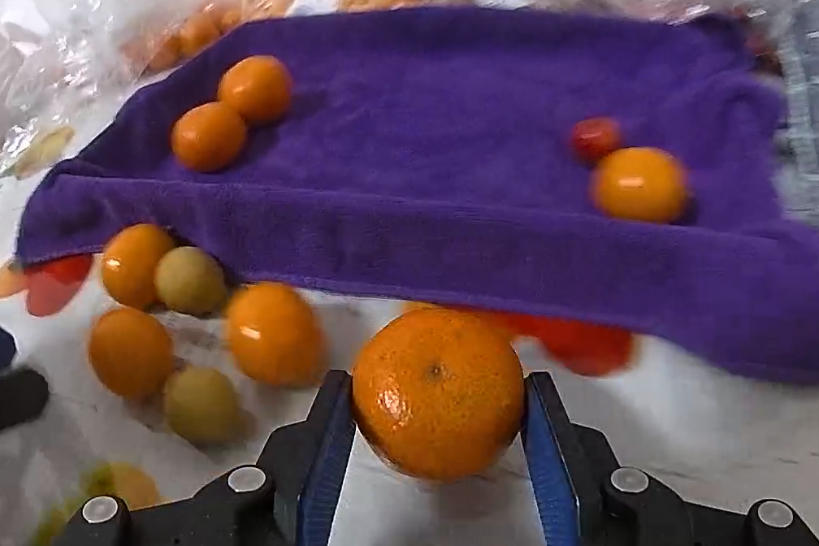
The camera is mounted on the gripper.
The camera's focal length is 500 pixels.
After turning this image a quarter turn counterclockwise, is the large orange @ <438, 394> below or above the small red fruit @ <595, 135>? Below.
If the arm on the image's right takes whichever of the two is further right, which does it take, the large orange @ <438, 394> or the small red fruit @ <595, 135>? The small red fruit.
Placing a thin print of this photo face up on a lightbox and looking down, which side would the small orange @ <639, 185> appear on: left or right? Right.
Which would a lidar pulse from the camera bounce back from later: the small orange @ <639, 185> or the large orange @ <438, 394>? The small orange.
